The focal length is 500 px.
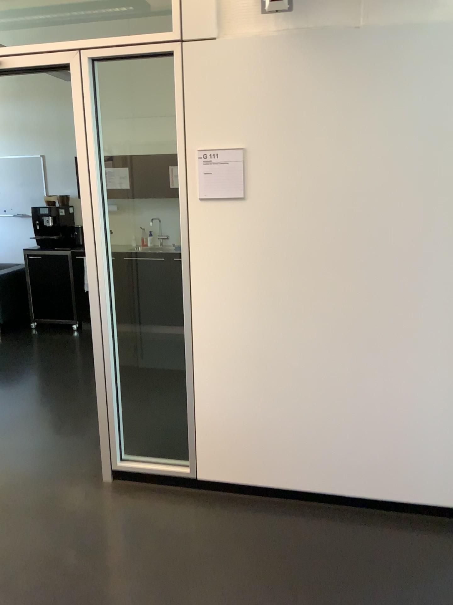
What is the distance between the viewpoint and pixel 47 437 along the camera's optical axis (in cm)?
317

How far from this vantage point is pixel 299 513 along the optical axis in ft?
7.93

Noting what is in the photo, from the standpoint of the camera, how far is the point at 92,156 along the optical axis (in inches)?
91.0

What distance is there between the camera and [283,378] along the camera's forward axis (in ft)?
7.87

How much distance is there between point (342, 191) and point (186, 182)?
696mm

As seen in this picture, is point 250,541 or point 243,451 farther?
point 243,451

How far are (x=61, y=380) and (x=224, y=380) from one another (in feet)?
7.00

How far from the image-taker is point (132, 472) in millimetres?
2689

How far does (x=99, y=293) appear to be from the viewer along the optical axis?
2492 millimetres

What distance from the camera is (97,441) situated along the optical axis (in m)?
2.99

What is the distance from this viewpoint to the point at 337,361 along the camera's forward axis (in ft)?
7.63

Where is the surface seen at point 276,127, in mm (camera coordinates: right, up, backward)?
(216, 719, -2156)

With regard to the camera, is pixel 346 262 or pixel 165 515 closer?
pixel 346 262

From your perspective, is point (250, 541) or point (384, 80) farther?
point (250, 541)

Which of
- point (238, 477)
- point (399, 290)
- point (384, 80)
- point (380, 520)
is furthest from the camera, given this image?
point (238, 477)

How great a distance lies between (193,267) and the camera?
2.38 metres

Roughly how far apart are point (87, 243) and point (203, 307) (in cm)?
64

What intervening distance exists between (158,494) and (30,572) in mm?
689

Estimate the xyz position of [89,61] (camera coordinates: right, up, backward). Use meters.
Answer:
(-0.62, 1.06, -2.29)

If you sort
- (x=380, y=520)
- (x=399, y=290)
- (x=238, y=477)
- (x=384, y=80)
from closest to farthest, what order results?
(x=384, y=80) < (x=399, y=290) < (x=380, y=520) < (x=238, y=477)

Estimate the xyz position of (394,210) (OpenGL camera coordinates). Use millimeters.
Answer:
(710, 360, -2125)

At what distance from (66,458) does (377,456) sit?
1738 millimetres

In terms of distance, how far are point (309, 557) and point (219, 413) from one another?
2.47 ft
